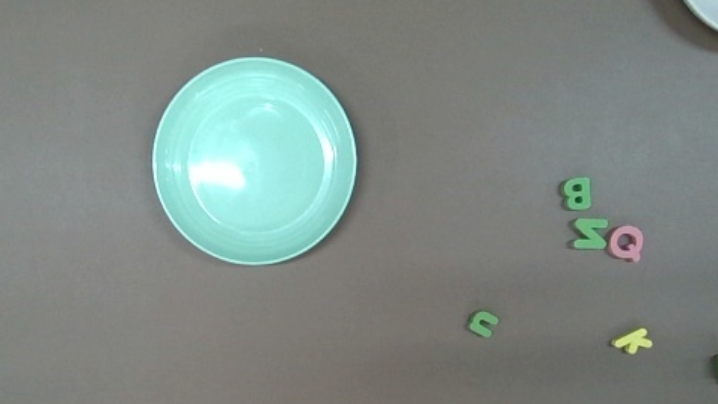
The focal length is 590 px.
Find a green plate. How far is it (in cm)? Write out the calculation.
Position in the image: (255, 154)
Edges: (254, 58), (254, 264)
Size in pixels = 264 - 58 = 206 px
Physical size ~ 19.9 cm
Depth = focal length * physical size / size in pixels = 590 * 19.9 / 206 = 57.0 cm
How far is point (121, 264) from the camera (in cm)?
61.1
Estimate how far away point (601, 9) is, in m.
0.560
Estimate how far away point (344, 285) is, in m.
0.603
